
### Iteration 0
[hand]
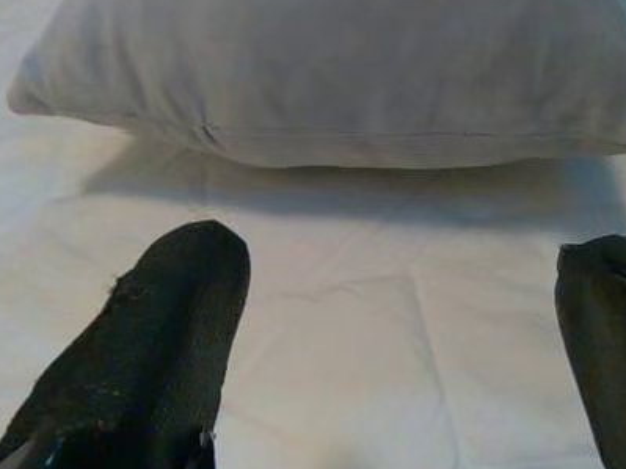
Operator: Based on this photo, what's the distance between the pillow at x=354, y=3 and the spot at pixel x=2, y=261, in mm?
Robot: It's about 215 mm.

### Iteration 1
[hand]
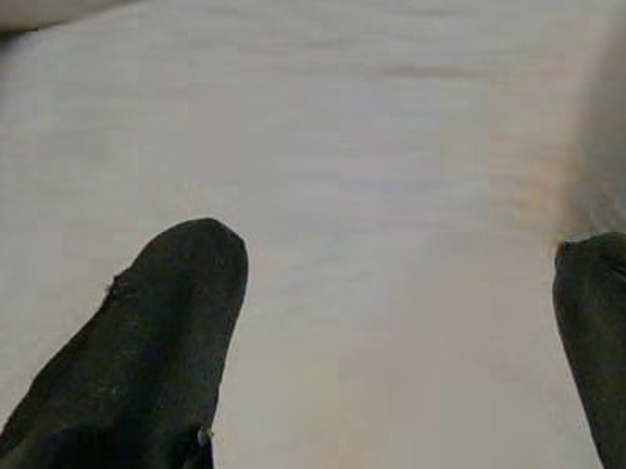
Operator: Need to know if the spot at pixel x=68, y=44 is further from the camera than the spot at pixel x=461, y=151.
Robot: yes
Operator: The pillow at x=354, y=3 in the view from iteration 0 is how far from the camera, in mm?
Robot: It's roughly 218 mm from the lens.
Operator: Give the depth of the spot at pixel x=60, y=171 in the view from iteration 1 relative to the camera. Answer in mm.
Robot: Roughly 592 mm.
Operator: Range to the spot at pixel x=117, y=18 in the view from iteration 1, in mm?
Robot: Somewhere near 875 mm.
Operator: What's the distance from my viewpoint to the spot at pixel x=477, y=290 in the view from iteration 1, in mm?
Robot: Close to 348 mm.
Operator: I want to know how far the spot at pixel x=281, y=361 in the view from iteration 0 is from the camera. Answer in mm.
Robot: I'd say 253 mm.
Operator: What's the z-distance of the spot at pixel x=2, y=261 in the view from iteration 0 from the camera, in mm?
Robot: That's 317 mm.
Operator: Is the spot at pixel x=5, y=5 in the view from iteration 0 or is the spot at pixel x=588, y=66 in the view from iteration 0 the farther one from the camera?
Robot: The spot at pixel x=5, y=5 in the view from iteration 0 is farther.
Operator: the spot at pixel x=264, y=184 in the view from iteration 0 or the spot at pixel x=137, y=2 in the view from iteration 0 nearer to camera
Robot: The nearer one is the spot at pixel x=137, y=2 in the view from iteration 0.
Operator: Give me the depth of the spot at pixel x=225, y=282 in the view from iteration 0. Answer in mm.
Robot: Somewhere near 92 mm.
